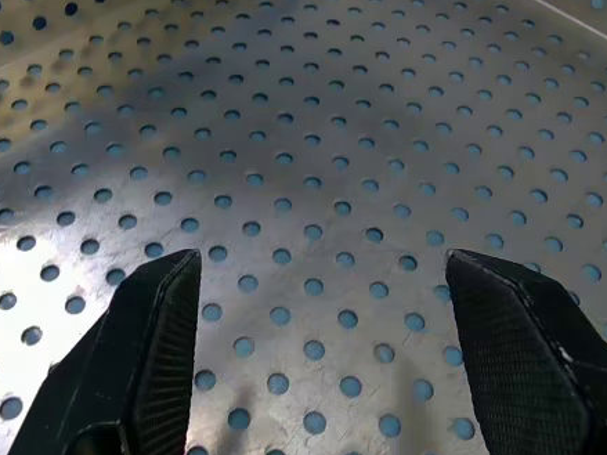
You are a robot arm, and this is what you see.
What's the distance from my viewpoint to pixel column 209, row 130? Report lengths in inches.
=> 8.3in
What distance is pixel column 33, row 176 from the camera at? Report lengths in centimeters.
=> 18.8cm
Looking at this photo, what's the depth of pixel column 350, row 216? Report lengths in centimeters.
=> 19.5cm
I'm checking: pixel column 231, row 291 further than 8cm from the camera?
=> yes
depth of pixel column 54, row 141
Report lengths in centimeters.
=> 19.8cm
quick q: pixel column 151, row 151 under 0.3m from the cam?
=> yes
